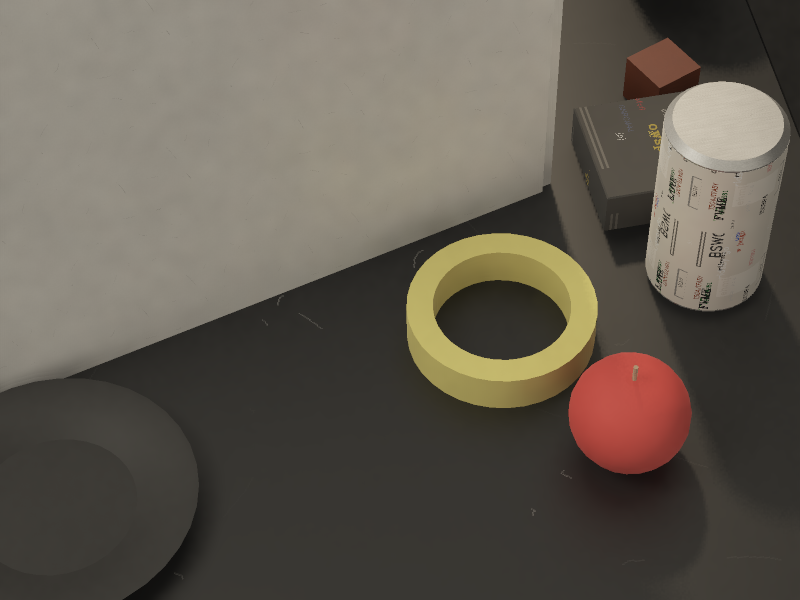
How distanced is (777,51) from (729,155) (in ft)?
3.33

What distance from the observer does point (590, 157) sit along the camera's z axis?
111.4 centimetres

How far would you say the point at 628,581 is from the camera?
96.2 cm

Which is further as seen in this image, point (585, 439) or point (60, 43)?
point (585, 439)

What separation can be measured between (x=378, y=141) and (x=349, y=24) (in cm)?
9.2

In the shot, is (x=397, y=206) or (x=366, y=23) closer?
(x=366, y=23)

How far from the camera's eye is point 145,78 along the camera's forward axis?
0.92 metres

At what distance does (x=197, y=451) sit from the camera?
1017 millimetres

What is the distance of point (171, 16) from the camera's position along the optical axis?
89.7 cm

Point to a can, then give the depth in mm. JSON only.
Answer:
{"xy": [715, 194], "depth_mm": 994}

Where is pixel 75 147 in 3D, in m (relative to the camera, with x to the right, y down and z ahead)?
(-0.158, -0.074, 0.929)

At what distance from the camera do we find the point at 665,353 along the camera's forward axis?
1054mm

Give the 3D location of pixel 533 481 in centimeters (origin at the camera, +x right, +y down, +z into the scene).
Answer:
(7.0, 9.5, 100.1)

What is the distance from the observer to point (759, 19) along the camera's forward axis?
200.5cm

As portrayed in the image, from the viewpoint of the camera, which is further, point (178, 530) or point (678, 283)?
point (678, 283)

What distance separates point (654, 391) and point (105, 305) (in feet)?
0.97

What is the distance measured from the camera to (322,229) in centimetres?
106.1

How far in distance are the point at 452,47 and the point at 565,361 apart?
0.18m
